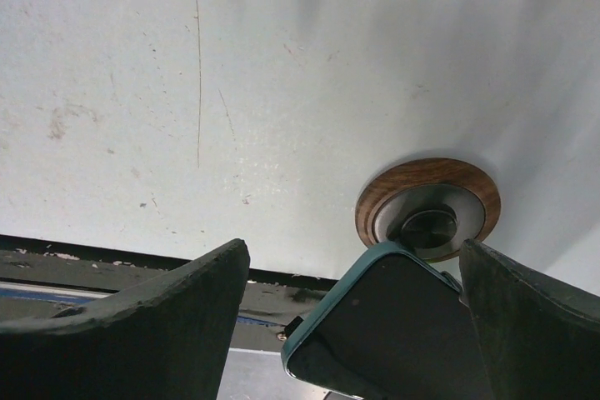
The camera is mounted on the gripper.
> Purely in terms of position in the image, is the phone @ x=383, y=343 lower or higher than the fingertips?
lower
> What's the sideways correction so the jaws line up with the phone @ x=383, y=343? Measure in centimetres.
1.4 to the right
